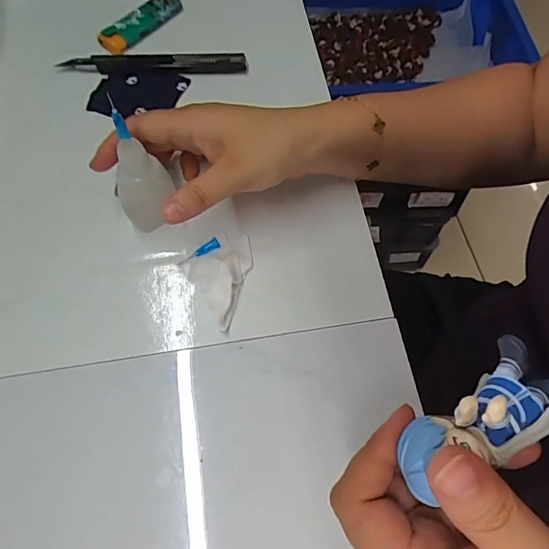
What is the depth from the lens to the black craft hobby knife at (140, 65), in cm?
36.7
